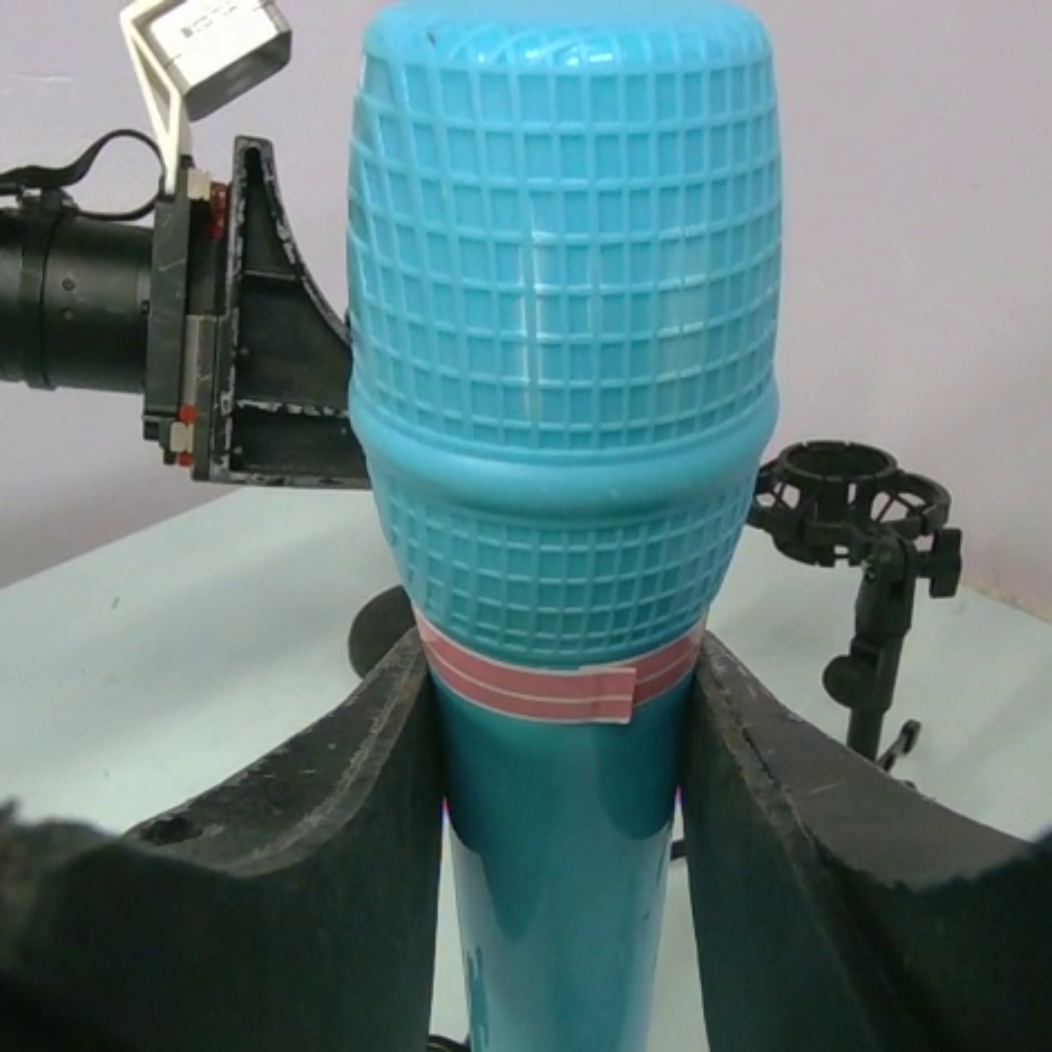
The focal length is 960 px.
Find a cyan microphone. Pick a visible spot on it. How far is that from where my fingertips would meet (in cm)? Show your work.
Where the fingertips would meet: pixel (564, 651), depth ≈ 14.9 cm
Cyan microphone: pixel (563, 155), depth ≈ 7.4 cm
Ahead = object depth - fingertip depth = 7.4 - 14.9 = -7.5 cm
Right of the fingertips ≈ 0.0 cm
Down from the fingertips ≈ -4.7 cm
Straight-line distance = √(ahead² + right² + down²) = √((-7.5)² + 0.0² + (-4.7)²) = 8.9 cm
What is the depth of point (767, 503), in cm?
46.1
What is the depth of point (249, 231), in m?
0.280
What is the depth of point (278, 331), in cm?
29.1
